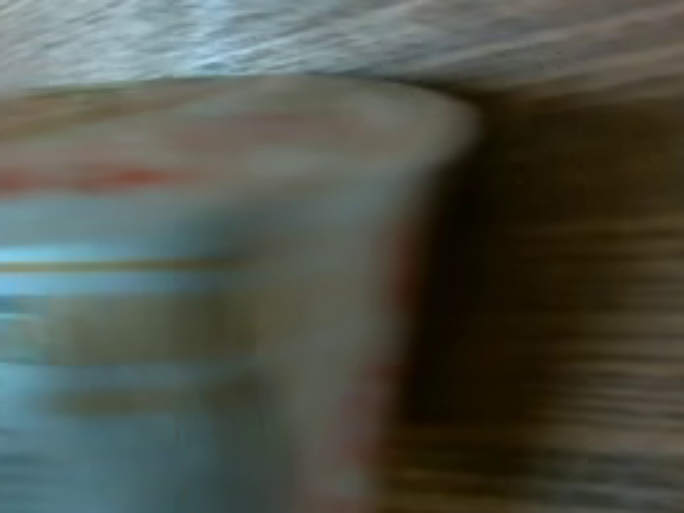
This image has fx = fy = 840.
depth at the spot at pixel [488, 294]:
0.130 metres
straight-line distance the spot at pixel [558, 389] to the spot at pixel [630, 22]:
0.049 metres
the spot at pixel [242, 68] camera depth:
0.146 metres
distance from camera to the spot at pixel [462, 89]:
0.128 metres
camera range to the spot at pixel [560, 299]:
0.125 metres
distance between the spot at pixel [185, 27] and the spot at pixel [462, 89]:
0.053 metres
